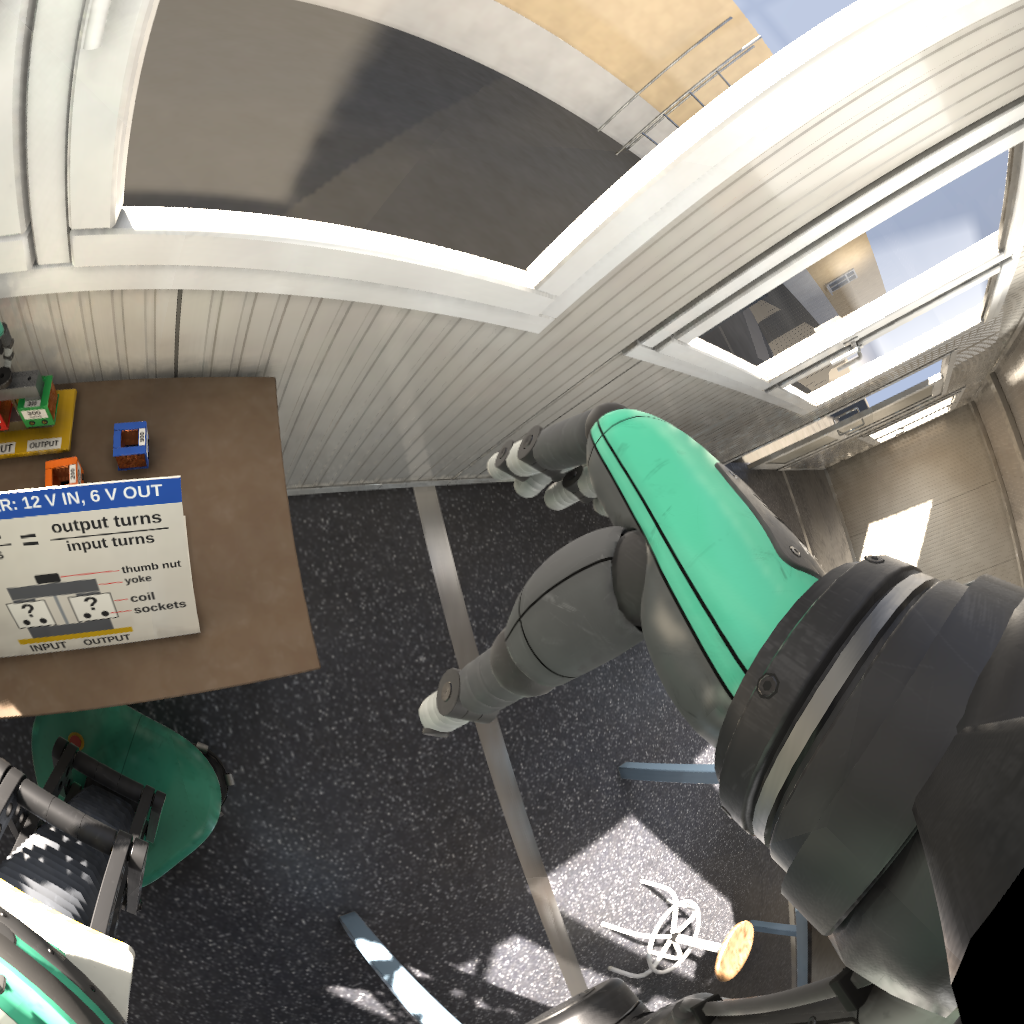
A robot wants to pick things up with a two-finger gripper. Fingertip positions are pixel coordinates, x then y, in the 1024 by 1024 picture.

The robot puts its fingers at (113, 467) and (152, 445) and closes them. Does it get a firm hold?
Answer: Yes

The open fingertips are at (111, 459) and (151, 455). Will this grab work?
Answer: Yes

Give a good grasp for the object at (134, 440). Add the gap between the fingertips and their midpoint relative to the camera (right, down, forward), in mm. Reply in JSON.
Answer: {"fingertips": [[110, 448], [152, 445]], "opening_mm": 77, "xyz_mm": [-622, -106, 579]}

